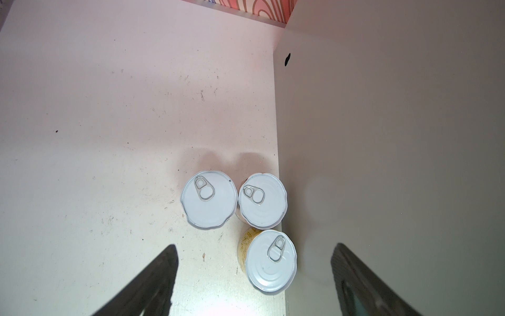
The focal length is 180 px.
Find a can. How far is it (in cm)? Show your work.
Position in the image: (209, 196)
Edge pixels: (200, 172), (219, 226)
Size in the image = sqrt((219 - 200)^2 + (226 - 172)^2) = 57 px
Real size: about 7.3 cm
Distance from the camera = focal length * real size / size in the image = 180 * 7.3 / 57 = 23.1 cm
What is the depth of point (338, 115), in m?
0.195
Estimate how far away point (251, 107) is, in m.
0.358
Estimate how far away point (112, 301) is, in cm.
6.1
